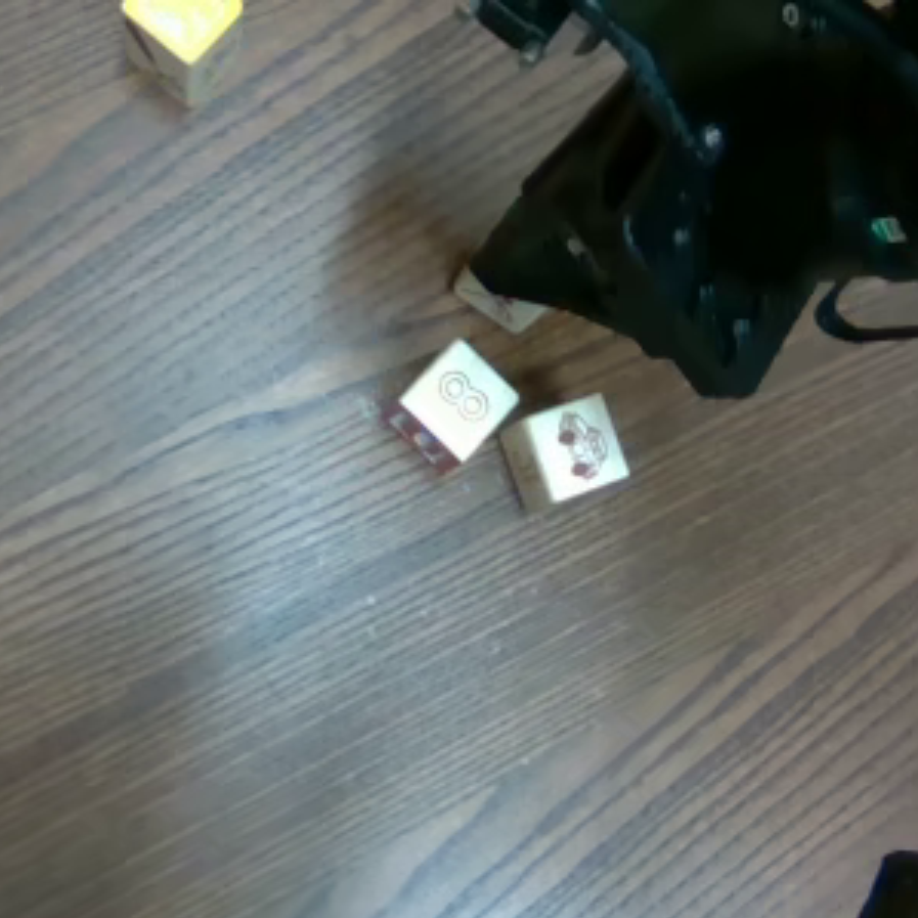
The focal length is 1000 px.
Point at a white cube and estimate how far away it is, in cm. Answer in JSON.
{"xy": [563, 446], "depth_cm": 33.5}
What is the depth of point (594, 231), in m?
0.245
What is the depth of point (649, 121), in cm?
23.9
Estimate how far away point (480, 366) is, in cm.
33.2
